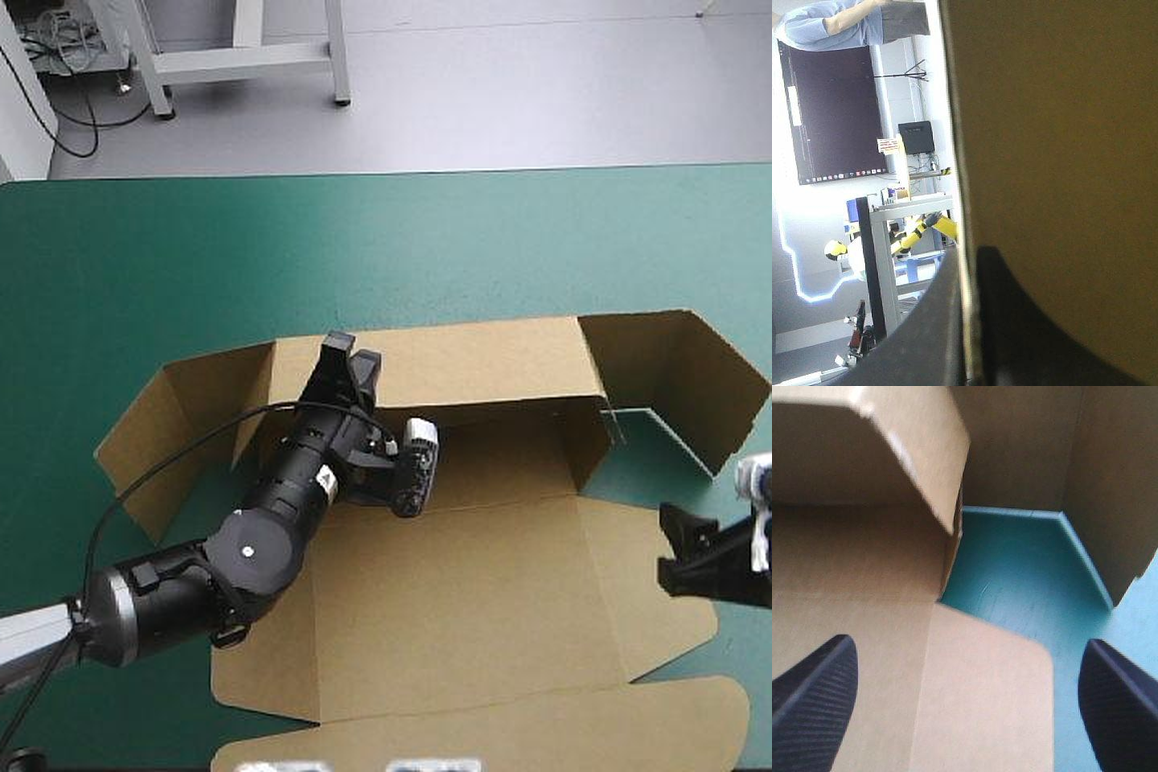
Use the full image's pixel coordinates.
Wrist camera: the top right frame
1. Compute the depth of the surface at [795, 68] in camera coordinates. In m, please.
Approximately 5.224 m
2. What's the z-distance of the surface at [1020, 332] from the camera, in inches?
Approximately 3.0 in
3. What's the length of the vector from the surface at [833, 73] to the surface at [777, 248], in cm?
Approximately 245.7 cm
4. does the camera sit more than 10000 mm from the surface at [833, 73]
No
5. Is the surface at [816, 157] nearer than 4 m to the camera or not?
No
